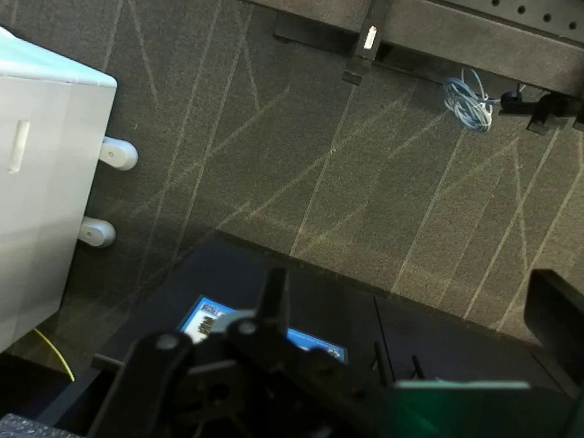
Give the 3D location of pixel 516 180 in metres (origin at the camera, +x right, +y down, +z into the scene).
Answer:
(0.588, -0.101, 1.129)

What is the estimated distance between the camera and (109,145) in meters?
1.193

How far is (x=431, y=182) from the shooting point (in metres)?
1.164

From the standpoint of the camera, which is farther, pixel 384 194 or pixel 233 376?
pixel 384 194

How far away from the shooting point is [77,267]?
132.5 centimetres

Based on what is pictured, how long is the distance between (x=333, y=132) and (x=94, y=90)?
1.888 ft

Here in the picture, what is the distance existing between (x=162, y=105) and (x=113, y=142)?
0.159 m

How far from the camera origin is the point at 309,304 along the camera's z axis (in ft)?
3.192

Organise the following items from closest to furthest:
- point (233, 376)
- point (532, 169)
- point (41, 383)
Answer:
point (233, 376), point (532, 169), point (41, 383)

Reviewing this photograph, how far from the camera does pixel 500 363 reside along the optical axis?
1.000m

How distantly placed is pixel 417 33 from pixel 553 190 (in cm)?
91.0

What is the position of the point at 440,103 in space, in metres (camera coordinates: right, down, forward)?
(0.377, -0.294, 1.113)

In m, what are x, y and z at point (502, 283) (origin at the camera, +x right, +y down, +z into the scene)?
(0.584, 0.179, 1.201)

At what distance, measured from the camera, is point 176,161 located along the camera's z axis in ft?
4.033

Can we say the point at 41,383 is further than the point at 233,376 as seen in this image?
Yes

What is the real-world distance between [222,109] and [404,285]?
27.13 inches

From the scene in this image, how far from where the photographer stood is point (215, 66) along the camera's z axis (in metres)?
1.161

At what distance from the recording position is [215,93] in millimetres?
1177

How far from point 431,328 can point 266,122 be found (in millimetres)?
669

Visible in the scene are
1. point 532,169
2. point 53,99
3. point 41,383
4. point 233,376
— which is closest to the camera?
point 233,376

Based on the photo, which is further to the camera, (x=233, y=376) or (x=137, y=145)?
(x=137, y=145)

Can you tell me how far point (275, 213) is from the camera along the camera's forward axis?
1.236 metres

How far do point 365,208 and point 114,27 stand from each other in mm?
793
